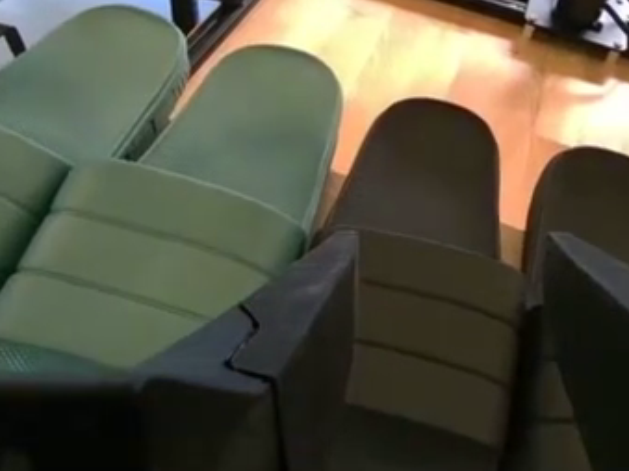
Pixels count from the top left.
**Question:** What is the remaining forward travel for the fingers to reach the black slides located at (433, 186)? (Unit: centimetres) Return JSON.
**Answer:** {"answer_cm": 16.1}

